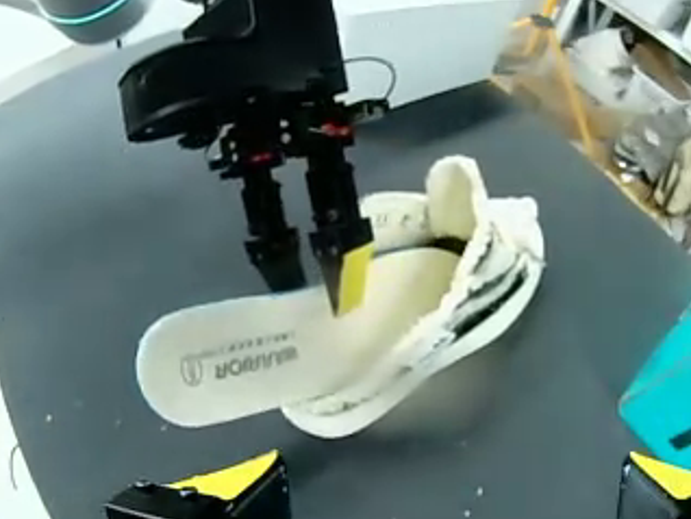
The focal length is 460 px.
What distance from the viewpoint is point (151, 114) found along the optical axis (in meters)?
0.176

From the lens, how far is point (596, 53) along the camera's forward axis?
2078 millimetres

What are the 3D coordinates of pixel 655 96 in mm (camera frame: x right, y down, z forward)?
(1421, -840, 1742)

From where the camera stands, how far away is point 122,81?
182mm

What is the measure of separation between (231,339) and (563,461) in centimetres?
25.7

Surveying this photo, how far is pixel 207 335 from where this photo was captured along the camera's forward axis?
209mm

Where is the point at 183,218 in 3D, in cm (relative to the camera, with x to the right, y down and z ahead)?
(-15.1, -3.9, 40.5)

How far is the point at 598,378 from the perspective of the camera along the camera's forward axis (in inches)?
13.33

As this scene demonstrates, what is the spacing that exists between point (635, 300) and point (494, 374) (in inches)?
7.61

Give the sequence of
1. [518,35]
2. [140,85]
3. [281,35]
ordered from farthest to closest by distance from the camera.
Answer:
[518,35]
[281,35]
[140,85]

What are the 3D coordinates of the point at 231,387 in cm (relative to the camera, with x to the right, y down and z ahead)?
(-5.9, 6.1, 21.8)

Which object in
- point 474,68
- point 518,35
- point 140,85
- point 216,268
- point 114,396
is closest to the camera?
point 140,85

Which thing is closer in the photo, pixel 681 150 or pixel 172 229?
pixel 172 229

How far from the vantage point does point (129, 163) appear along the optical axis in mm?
444

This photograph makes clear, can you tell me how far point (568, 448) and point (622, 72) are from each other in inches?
95.21

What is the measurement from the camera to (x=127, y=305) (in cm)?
34.7

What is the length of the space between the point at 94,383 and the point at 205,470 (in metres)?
0.112

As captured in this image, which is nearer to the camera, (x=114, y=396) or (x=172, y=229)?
(x=114, y=396)

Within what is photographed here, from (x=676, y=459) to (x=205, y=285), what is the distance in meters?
0.414

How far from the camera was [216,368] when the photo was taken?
0.212 metres

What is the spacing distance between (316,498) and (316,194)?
190mm

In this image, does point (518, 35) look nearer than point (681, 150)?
No

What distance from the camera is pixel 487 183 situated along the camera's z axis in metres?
0.476
